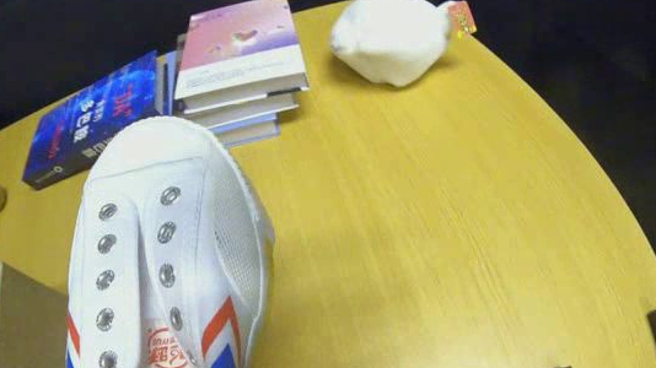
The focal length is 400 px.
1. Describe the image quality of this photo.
The photo is somewhat soft and low in detail, with bright, washed-out white areas.
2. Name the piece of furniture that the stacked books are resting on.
A wooden table
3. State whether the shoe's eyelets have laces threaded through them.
No, it is unlaced
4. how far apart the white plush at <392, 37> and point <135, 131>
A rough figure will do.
Straight line: 16 in.
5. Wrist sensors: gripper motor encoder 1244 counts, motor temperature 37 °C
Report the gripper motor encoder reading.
1244 counts
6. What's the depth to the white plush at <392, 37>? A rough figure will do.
19 in.
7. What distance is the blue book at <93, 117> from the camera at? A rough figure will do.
The depth is 20 in.
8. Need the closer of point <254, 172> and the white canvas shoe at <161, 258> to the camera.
The nearer one is the white canvas shoe at <161, 258>.
